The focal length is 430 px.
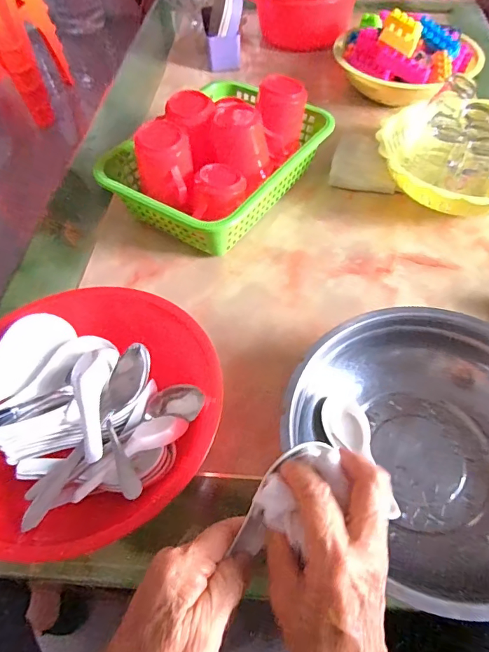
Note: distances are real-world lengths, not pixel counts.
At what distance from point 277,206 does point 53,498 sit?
1.512 ft

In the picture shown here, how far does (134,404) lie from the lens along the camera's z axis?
0.400 metres

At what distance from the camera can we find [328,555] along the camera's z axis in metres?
0.219

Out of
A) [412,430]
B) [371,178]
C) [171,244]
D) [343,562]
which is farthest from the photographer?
[371,178]

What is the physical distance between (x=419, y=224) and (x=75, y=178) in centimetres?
52.1

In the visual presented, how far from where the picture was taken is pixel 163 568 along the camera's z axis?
9.30 inches

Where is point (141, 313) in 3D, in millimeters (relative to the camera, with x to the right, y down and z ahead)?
(-104, -12, 442)

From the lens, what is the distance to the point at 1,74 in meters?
1.986

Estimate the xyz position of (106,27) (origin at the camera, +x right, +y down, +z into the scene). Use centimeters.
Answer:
(-69.4, -150.0, 226.7)

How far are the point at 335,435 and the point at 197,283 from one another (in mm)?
259

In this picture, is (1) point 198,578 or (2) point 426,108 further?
(2) point 426,108

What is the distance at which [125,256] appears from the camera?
0.589m

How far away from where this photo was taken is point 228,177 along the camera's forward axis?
0.544m

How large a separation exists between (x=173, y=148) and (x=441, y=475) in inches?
18.29

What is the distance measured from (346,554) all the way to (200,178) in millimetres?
454

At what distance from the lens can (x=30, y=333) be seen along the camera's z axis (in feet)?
1.387

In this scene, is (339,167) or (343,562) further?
(339,167)

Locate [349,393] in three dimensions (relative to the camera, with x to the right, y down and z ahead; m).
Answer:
(0.108, 0.070, 0.435)

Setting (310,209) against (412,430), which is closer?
(412,430)

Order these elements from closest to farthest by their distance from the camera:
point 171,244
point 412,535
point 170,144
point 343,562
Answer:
point 343,562 < point 412,535 < point 170,144 < point 171,244

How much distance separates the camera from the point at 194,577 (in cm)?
23.4

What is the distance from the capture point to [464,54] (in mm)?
751

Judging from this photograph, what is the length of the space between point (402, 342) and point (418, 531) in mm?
178
